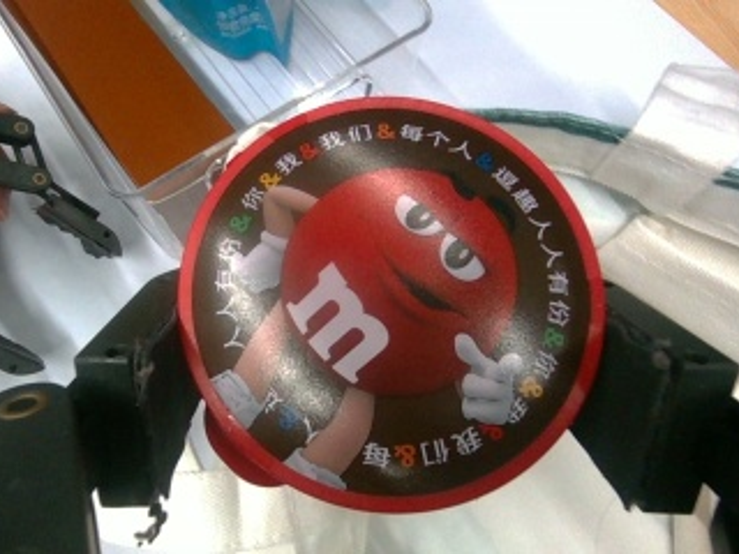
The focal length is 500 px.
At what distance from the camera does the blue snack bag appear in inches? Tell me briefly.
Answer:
10.8 in from the camera.
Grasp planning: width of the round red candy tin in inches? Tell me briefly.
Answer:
About 2.7 in across.
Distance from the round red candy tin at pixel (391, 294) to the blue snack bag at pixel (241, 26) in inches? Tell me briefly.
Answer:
Straight line: 9.6 in.
